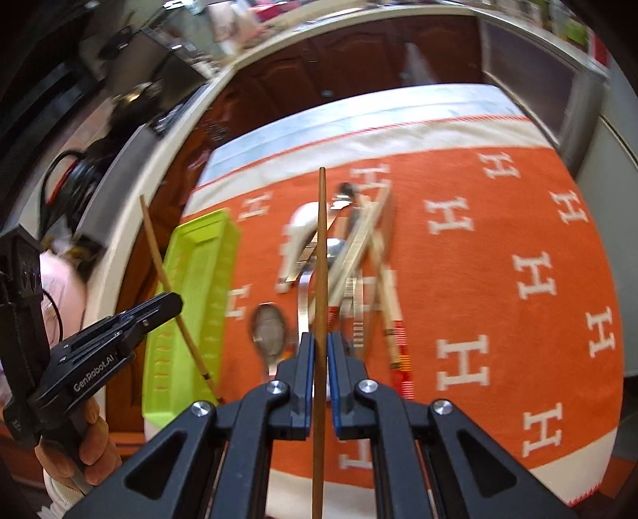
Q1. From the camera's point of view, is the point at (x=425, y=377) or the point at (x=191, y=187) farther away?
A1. The point at (x=191, y=187)

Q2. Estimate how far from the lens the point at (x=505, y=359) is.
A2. 15.9 centimetres

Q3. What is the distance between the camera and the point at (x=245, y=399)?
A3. 7.2 centimetres

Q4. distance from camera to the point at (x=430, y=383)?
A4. 18.0 centimetres

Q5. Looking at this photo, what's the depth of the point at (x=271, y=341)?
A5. 23.1 centimetres

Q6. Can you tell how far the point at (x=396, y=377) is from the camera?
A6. 19.1 centimetres

